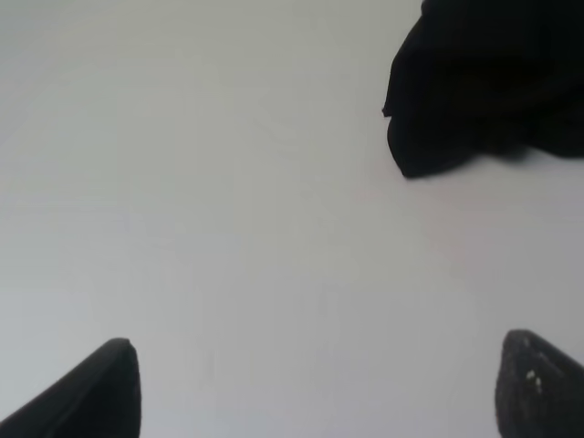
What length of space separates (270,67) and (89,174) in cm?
18.9

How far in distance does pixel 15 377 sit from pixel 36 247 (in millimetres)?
98

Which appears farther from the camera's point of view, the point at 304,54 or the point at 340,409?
the point at 304,54

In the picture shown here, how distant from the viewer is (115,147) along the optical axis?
1.559 ft

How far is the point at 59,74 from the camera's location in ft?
1.698

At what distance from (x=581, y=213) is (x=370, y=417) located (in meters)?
0.232

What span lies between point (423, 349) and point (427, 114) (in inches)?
7.51

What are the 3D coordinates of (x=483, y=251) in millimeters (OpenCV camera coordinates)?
(145, 27, 423)

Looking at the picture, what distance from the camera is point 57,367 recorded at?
385 millimetres

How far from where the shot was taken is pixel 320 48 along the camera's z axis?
53.2cm

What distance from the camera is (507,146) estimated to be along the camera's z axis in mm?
468

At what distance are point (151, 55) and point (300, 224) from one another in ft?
0.757

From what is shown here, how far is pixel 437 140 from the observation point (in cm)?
46.2

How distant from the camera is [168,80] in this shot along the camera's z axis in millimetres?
513

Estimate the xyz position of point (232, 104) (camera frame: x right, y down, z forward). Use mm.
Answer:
(-53, -100, 498)

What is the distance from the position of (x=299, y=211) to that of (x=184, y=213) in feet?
0.301

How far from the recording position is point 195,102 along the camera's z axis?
1.639 ft

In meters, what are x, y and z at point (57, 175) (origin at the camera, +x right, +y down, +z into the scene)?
(-0.193, -0.033, 0.462)

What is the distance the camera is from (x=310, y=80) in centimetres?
51.2
